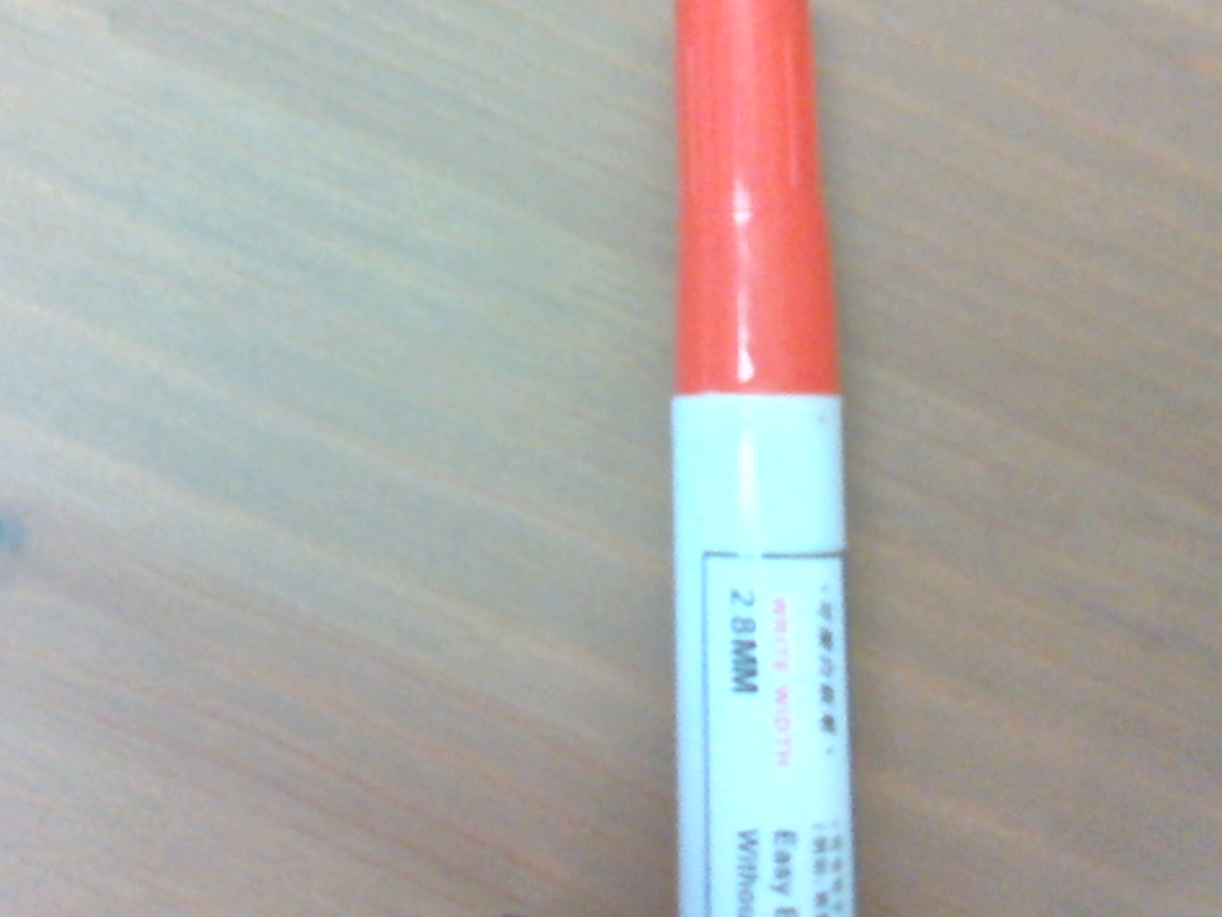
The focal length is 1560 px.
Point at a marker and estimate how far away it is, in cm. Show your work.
Location: (757, 397)
Opposite edges: (675, 450), (841, 447)
Apparent span = √((841 - 675)² + (450 - 447)²) = 166 px
Physical span ≈ 1.5 cm
Distance = focal length × physical span / apparent span = 1560 × 1.5 / 166 = 14.1 cm
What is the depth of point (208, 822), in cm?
15.1
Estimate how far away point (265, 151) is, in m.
0.16
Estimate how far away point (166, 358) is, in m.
0.15
